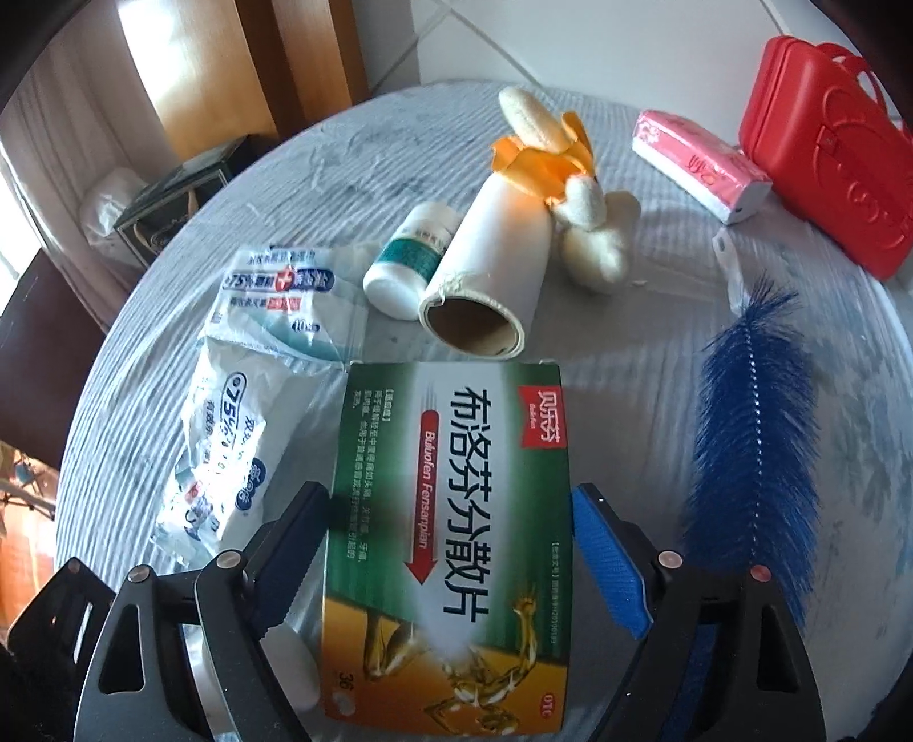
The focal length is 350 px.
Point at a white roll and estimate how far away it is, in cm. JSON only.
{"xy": [489, 282], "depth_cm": 12.3}
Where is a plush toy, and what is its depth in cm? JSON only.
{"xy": [546, 161], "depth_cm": 11.4}
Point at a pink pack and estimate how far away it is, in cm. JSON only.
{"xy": [677, 134], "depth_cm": 18.6}
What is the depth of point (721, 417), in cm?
12.7
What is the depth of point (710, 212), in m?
0.209
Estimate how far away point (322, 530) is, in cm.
10.3
